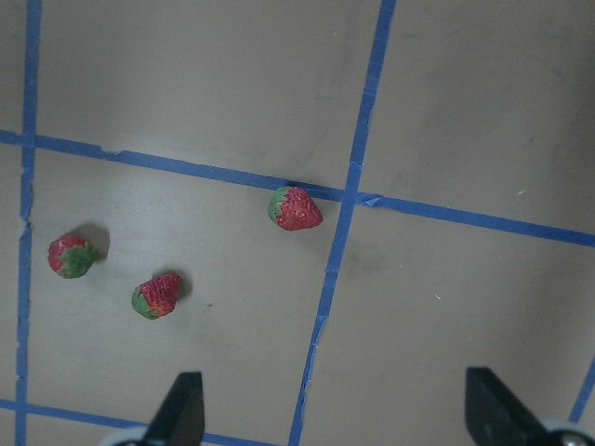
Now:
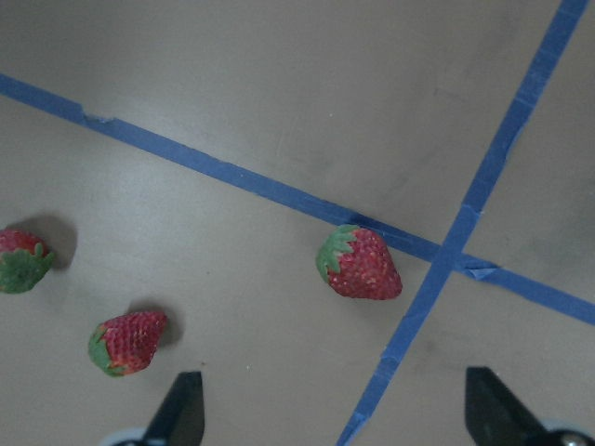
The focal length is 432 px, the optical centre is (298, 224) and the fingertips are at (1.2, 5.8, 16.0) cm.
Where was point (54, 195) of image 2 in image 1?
[90, 209]
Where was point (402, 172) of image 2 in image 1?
[309, 149]
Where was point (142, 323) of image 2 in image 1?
[165, 281]
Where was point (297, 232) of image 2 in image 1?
[253, 200]
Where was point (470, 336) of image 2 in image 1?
[377, 245]
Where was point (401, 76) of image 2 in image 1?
[295, 92]
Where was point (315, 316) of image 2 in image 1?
[277, 252]
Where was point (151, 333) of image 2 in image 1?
[171, 286]
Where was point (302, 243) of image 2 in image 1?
[258, 207]
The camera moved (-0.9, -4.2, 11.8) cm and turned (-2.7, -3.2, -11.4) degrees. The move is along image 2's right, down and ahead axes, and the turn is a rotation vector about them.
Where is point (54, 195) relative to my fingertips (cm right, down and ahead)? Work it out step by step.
Same point in image 1: (90, 209)
Lens distortion: small
With the camera's turn undone = (90, 209) rotated by (2.7, 3.2, 11.4) degrees = (127, 152)
Disparity in x = 127 - 54 = 73 px
Pixels from centre = 127 - 298 = -171 px
Depth = (focal length × move right - pixels from centre × move ahead) / disparity = (432 × (-0.9) - (-171) × 11.8) / 73 = (-388.8 - (-2017.8)) / 73 = 1629 / 73 = 22.3 cm
Right of the camera = (x - centre x) × depth / focal length = (54 - 298) × 22.3 / 432 = -12.6 cm
Down from the camera = (y - centre y) × depth / focal length = (195 - 224) × 22.3 / 432 = -1.5 cm
From the fingertips = (right, down, depth) - fingertips = (-12.6, -1.5, 22.3) - (1.2, 5.8, 16.0) = (-13.8, -7.3, 6.3) cm
Is that point where the fingertips would close? no
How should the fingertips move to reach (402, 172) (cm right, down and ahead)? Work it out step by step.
Same point in image 1: (309, 149)
Lens distortion: small
With the camera's turn undone = (309, 149) rotated by (2.7, 3.2, 11.4) degrees = (350, 134)
Disparity in x = 350 - 402 = -52 px
Pixels from centre = 350 - 298 = 52 px
Depth = (focal length × move right - pixels from centre × move ahead) / disparity = (432 × (-0.9) - 52 × 11.8) / (-52) = (-388.8 - 613.6) / (-52) = -1002.4 / (-52) = 19.3 cm
Right of the camera = (x - centre x) × depth / focal length = (402 - 298) × 19.3 / 432 = 4.6 cm
Down from the camera = (y - centre y) × depth / focal length = (172 - 224) × 19.3 / 432 = -2.3 cm
From the fingertips = (right, down, depth) - fingertips = (4.6, -2.3, 19.3) - (1.2, 5.8, 16.0) = (3.4, -8.1, 3.3) cm
Is that point where the fingertips would close? no
